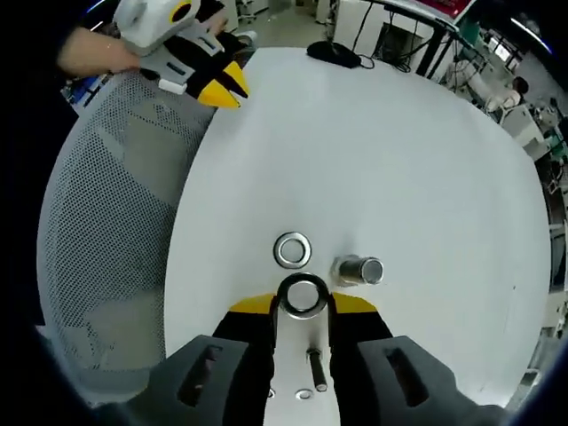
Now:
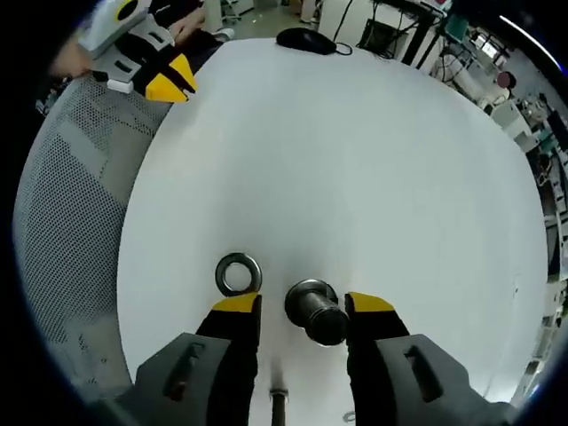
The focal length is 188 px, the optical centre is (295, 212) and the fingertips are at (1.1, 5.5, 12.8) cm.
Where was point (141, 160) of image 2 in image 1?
[188, 157]
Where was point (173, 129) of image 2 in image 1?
[222, 131]
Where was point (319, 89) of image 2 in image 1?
[348, 102]
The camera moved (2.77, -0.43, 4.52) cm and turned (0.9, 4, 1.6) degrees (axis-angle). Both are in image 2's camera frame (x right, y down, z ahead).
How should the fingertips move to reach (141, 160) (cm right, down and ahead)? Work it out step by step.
Match in image 1: (188, 157)
Lens distortion: too large to triangulate
Depth ≈ 17.0 cm
Right of the camera ≈ -19.5 cm
Down from the camera ≈ -6.6 cm
From the fingertips = (right, down, depth) − fingertips = (-19.5, -6.6, 17.0) − (1.1, 5.5, 12.8) = (-20.6, -12.1, 4.2) cm
Between the fingers? no
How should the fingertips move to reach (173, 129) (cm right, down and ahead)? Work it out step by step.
Match in image 1: (222, 131)
Lens distortion: too large to triangulate
Depth ≈ 17.1 cm
Right of the camera ≈ -14.5 cm
Down from the camera ≈ -9.8 cm
From the fingertips = (right, down, depth) − fingertips = (-14.5, -9.8, 17.1) − (1.1, 5.5, 12.8) = (-15.6, -15.3, 4.3) cm
Between the fingers? no
